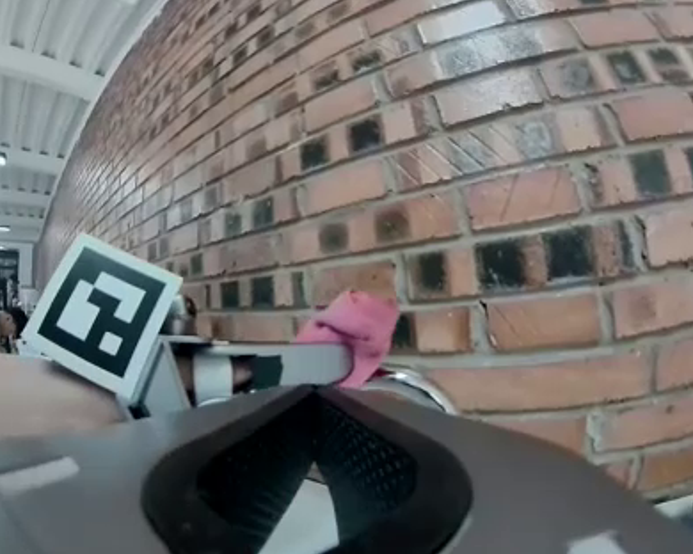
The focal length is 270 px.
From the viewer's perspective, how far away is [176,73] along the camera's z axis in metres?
0.542

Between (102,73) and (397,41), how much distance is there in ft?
8.414

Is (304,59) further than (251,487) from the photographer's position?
Yes

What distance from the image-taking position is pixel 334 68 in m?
0.319

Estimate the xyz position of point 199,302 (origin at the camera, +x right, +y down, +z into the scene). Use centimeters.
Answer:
(-27.2, 5.1, 45.8)

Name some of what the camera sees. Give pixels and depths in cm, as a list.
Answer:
- chrome metal faucet (427,386): 20.9 cm

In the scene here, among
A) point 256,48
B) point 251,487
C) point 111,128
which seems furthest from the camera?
point 111,128

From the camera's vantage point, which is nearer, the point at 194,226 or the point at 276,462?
the point at 276,462

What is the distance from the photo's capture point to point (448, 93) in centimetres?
25.7

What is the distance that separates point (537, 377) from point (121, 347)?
31.8cm

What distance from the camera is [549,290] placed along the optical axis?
224 mm

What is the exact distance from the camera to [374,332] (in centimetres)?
18.9

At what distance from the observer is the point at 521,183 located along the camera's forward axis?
9.12 inches

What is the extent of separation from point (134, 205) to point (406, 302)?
79.5cm

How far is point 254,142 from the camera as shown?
1.275 feet

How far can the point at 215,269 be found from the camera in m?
0.434

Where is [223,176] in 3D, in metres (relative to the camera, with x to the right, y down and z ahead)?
(-0.217, -0.178, 0.426)

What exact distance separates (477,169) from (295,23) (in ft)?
1.343
